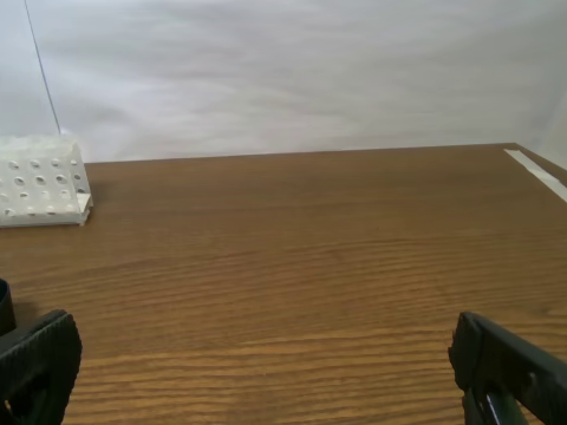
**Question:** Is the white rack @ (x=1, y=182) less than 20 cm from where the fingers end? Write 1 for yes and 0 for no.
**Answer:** 0

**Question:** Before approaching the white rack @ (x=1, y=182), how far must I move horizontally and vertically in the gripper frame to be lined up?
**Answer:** 29.0 cm to the left; 9.1 cm down

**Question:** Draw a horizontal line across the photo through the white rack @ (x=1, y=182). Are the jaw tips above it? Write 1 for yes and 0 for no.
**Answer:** 0

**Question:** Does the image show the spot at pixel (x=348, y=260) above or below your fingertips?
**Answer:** above

